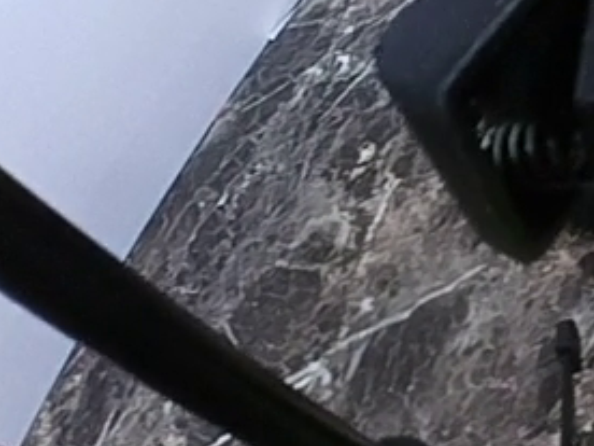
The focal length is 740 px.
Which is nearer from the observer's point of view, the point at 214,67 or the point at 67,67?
the point at 67,67

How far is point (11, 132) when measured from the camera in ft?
1.600

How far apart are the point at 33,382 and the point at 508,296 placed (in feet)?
1.161

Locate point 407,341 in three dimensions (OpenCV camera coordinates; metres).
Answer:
(0.050, 0.054, 0.333)

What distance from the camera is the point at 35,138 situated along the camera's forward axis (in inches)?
19.74

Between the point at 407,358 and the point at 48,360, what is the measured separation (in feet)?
0.990

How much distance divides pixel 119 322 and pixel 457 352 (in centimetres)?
25.6

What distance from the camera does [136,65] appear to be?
0.552m

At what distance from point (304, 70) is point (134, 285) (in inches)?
18.59

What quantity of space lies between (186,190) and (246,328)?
6.21 inches

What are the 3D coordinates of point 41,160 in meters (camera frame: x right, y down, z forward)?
(-0.182, -0.045, 0.506)

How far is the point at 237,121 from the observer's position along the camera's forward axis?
545mm

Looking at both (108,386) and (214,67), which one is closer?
(108,386)

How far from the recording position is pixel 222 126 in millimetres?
555

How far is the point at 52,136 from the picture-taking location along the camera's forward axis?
0.510m

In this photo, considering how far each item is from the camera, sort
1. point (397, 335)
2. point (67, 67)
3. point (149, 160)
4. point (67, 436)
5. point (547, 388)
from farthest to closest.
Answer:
1. point (149, 160)
2. point (67, 67)
3. point (67, 436)
4. point (397, 335)
5. point (547, 388)

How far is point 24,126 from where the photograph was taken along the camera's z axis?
0.495 m

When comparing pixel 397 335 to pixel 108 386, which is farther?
pixel 108 386

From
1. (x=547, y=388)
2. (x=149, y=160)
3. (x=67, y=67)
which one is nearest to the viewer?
(x=547, y=388)

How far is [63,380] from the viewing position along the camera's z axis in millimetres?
481

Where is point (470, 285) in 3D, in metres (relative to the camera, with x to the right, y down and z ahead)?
(0.079, 0.028, 0.331)

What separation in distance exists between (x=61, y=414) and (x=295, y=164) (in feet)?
0.733

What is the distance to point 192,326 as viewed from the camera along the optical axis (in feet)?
0.284
